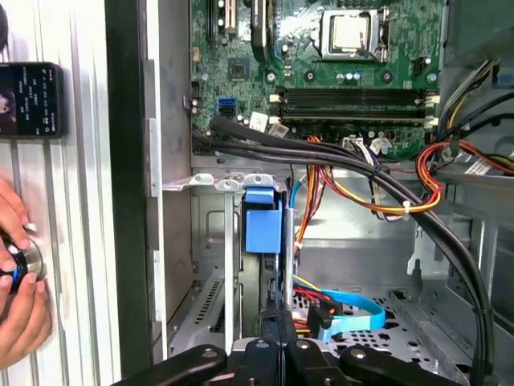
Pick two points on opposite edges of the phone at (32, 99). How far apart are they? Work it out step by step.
Actual size ≈ 7.9 cm
Edge pixels: (32, 62), (32, 137)
Size in pixels = 137 - 62 = 75 px
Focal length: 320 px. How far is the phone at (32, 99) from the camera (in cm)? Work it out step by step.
Distance from the camera = focal length × actual size / size in pixels = 320 × 7.9 / 75 = 33.7 cm
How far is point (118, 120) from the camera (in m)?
0.172
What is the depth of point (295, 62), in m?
0.313
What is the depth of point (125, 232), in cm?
17.9
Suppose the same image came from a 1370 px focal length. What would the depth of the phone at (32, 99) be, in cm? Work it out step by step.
Distance from the camera = focal length × actual size / size in pixels = 1370 × 7.9 / 75 = 144.3 cm
